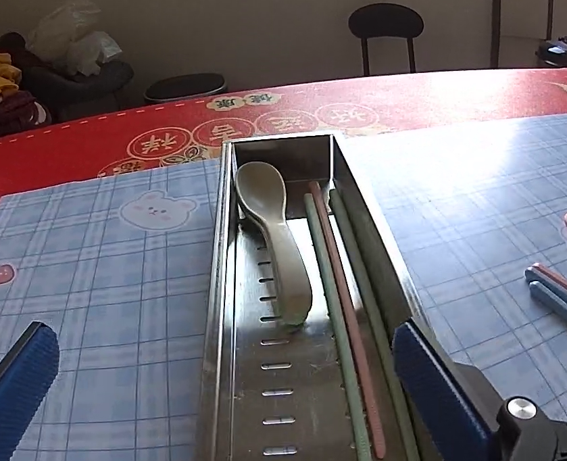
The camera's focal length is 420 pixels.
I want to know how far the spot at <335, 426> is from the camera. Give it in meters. 0.173 m.
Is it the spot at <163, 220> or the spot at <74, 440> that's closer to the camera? The spot at <74, 440>.
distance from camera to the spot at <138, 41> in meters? 1.094 m.
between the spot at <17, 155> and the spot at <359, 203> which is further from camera The spot at <17, 155>.
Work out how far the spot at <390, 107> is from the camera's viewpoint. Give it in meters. 0.489 m.
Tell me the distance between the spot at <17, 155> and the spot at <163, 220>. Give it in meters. 0.292 m.
